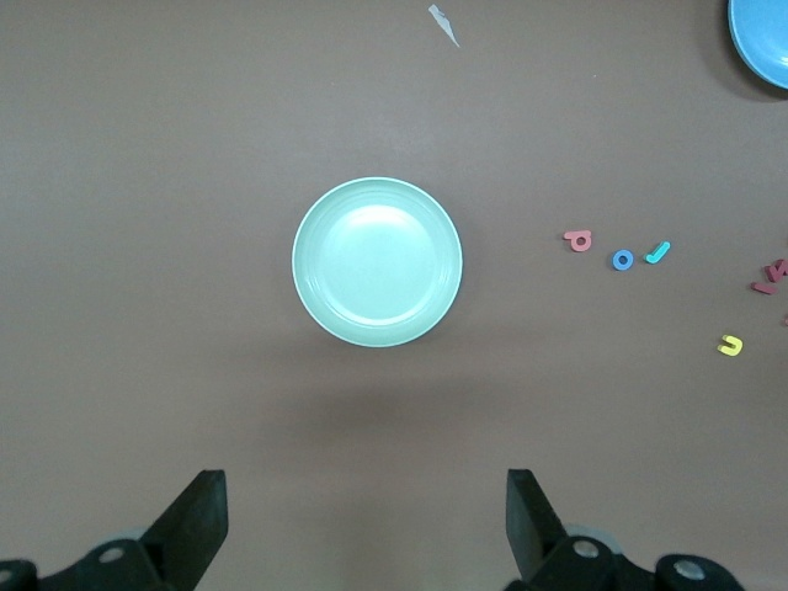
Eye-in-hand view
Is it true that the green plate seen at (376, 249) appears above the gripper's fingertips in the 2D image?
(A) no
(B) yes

(B)

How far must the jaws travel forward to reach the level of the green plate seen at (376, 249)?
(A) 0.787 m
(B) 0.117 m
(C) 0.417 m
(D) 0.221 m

(C)

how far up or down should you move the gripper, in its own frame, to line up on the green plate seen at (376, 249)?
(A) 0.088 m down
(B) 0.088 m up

(B)

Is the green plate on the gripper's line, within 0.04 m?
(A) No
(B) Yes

(A)

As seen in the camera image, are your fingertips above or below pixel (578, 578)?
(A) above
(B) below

(A)

